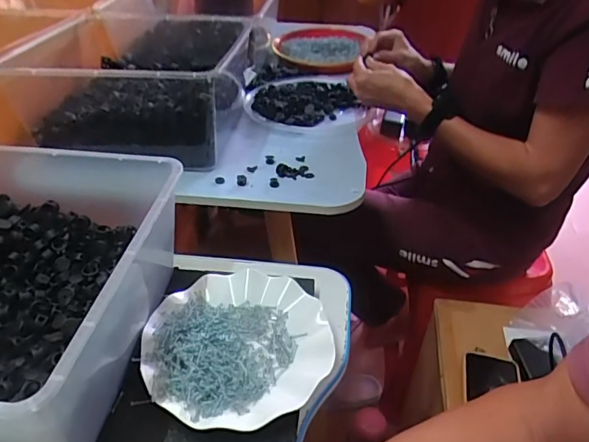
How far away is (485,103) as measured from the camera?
2.165 ft

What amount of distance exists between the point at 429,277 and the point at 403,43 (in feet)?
1.351

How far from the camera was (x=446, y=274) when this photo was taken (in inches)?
33.01

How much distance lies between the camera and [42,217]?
55.7 cm

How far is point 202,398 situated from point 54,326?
0.531 feet

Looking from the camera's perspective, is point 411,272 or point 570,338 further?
point 411,272

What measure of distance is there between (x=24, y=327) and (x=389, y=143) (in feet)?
3.300

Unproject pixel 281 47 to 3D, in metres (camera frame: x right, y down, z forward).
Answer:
(-0.029, -0.384, 1.050)

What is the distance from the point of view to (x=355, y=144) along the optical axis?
74.1 centimetres

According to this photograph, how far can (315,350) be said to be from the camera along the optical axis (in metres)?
0.458

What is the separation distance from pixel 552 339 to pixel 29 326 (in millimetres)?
637

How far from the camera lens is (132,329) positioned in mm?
473

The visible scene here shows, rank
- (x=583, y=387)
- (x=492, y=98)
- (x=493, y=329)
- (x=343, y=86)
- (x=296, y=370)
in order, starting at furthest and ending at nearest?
(x=343, y=86), (x=493, y=329), (x=492, y=98), (x=296, y=370), (x=583, y=387)

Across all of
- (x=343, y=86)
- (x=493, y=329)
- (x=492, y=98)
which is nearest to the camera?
(x=492, y=98)

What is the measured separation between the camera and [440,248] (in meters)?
0.809

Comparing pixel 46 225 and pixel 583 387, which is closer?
pixel 583 387

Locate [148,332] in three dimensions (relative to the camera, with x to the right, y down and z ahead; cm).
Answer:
(-14.6, 11.2, 47.6)

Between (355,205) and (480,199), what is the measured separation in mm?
321

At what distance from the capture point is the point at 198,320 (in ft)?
1.613

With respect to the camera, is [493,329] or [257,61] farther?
[257,61]

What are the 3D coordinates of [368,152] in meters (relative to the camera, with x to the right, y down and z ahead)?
(0.199, -0.182, 1.266)

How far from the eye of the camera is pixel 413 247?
0.820 meters

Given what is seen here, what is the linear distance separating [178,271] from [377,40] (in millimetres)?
500
